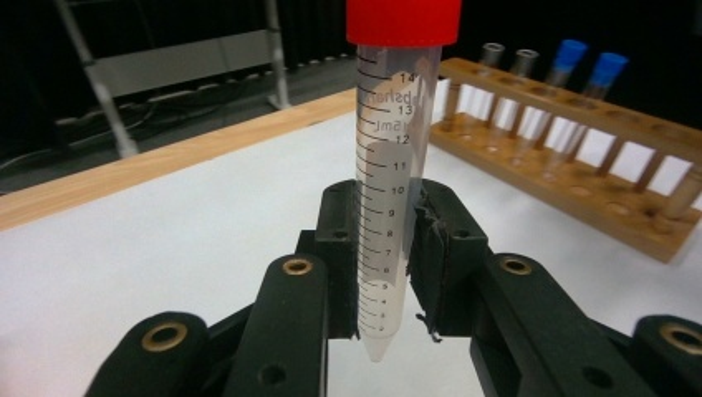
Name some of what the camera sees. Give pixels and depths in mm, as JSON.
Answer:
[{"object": "graduated plastic centrifuge tube", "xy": [389, 184], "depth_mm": 76}]

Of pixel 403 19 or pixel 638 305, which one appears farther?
pixel 638 305

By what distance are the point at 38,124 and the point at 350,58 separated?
5.821 feet

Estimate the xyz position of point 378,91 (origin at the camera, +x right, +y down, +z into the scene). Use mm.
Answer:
(5, -20, 67)

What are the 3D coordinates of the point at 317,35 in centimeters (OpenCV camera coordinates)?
(-20.6, -103.2, 226.0)

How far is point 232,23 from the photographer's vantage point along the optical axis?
5.862 ft

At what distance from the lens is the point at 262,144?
1.297 ft

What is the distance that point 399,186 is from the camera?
0.08m

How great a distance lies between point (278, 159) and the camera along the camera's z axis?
14.64 inches

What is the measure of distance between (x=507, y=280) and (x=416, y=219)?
27mm

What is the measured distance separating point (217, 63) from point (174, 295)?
159.6 cm

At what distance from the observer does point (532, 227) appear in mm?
294

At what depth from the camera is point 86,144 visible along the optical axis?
62.72 inches

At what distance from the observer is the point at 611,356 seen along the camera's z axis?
0.05m

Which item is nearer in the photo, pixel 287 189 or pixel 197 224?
pixel 197 224

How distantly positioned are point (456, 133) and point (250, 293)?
0.875 ft

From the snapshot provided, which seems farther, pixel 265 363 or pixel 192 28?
pixel 192 28

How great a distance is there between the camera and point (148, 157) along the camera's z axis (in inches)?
16.20
